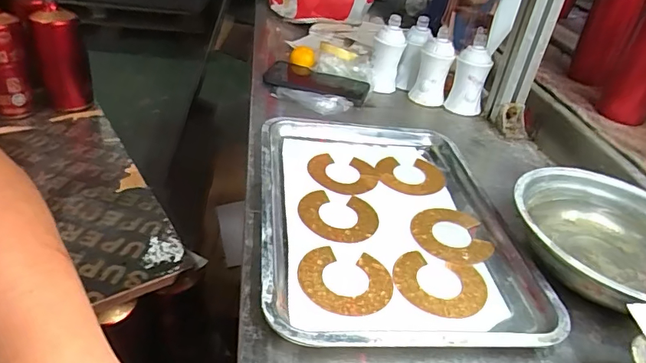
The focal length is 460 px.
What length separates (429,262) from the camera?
0.443 m

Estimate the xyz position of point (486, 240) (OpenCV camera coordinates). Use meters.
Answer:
(0.168, 0.061, 0.478)

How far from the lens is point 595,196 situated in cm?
52.9

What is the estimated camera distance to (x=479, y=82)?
74.0 centimetres

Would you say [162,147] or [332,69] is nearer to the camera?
[332,69]

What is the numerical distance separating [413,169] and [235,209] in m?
0.783

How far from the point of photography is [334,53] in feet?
2.610

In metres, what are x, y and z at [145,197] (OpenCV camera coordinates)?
(-0.268, 0.025, 0.704)

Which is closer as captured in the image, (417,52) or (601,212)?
(601,212)

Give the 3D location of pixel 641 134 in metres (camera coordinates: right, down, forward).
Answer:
(0.500, -0.074, 0.729)

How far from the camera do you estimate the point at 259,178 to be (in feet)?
1.656

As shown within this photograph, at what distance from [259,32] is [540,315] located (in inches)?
37.07

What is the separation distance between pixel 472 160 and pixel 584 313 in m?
0.320

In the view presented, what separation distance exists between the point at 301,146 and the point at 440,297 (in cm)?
26.6

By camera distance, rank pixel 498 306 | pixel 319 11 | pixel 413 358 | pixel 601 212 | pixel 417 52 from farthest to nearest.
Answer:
pixel 319 11 → pixel 417 52 → pixel 601 212 → pixel 498 306 → pixel 413 358

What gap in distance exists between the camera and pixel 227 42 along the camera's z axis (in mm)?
1554

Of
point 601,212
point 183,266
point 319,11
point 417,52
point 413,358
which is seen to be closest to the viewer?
point 413,358

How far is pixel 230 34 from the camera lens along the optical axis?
1.538 meters

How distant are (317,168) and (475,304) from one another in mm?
241

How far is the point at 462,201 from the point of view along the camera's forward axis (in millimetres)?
539

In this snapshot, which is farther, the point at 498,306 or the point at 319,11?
the point at 319,11

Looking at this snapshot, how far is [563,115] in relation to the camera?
714 mm

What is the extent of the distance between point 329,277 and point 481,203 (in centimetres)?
21.6
